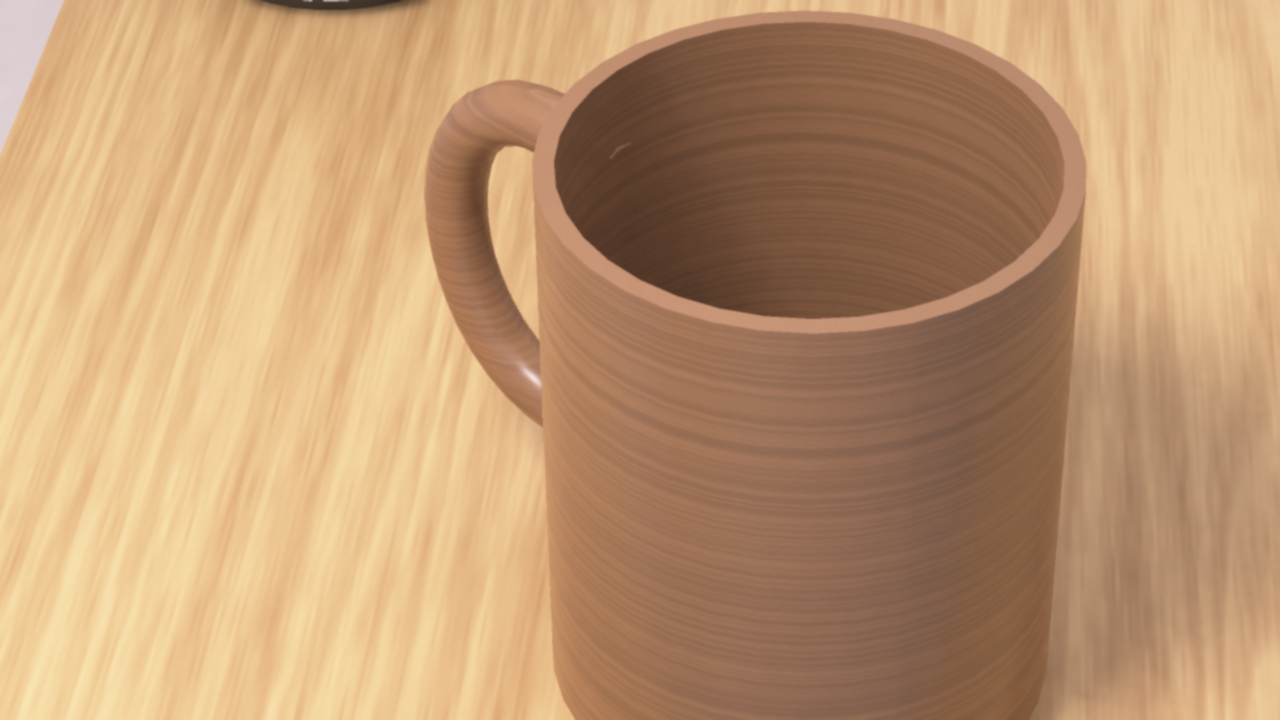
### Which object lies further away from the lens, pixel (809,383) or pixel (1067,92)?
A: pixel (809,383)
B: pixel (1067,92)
B

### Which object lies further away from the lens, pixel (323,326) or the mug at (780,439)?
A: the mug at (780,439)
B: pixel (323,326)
B

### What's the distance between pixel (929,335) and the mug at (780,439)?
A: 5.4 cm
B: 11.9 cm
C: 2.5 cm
C

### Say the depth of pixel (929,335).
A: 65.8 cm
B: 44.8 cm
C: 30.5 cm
B

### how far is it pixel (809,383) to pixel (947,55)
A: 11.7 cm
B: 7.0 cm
B

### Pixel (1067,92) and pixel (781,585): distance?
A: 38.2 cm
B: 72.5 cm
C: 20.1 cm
C

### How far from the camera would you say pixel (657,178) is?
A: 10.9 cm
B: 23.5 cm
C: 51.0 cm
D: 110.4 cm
C

